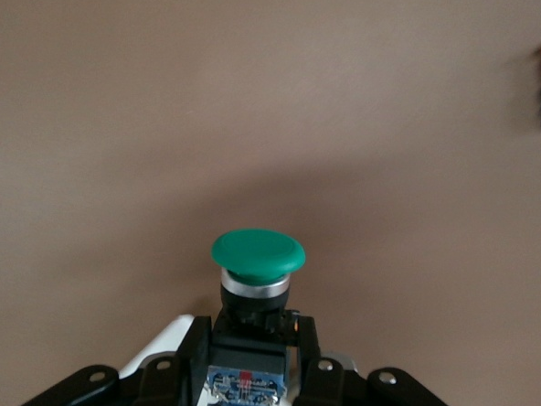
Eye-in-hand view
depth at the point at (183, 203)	41 centimetres.
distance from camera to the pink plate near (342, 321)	Not in view.
